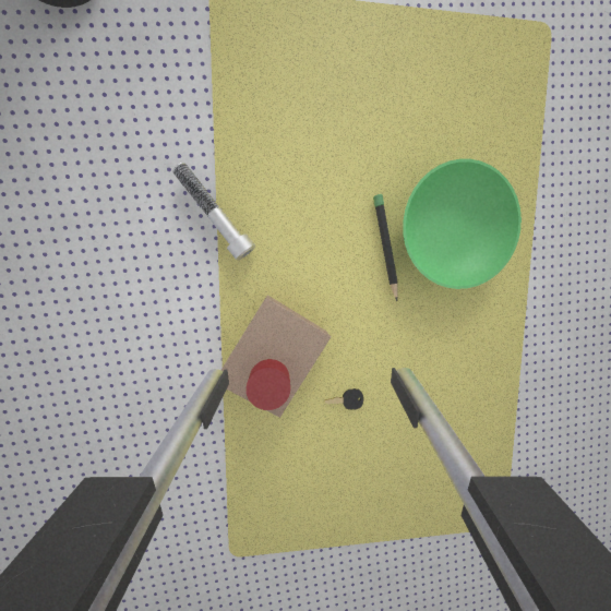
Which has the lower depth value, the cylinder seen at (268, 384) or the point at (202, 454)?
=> The cylinder seen at (268, 384)
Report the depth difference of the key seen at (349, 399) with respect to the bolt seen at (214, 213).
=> Approximately 5.3 cm
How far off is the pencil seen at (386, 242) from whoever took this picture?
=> Approximately 27.4 cm
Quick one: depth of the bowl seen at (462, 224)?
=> Approximately 28.6 cm
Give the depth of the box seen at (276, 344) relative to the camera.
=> Approximately 24.8 cm
